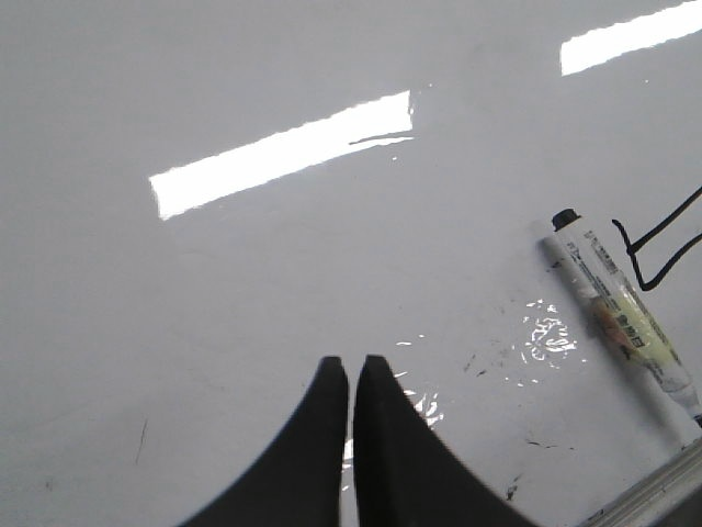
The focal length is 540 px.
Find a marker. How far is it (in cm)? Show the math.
Position in the image: (620, 312)
Edges: (606, 335), (646, 308)
Apparent size = sqrt((646 - 606)^2 + (335 - 308)^2) = 48 px
True size: about 2.6 cm
Distance = focal length * true size / apparent size = 540 * 2.6 / 48 = 29.2 cm
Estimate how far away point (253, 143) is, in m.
0.285
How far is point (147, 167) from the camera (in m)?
0.268
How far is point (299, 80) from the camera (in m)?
0.302
